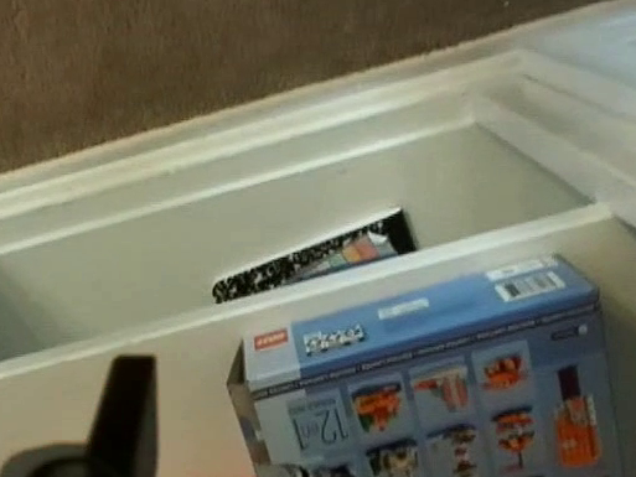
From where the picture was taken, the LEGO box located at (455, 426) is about 50.4 cm away.
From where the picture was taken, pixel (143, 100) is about 88.7 cm away.
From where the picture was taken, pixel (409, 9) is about 89.3 cm away.
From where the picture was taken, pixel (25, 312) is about 83.0 cm away.
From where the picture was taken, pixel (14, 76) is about 86.4 cm away.
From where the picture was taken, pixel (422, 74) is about 85.6 cm away.
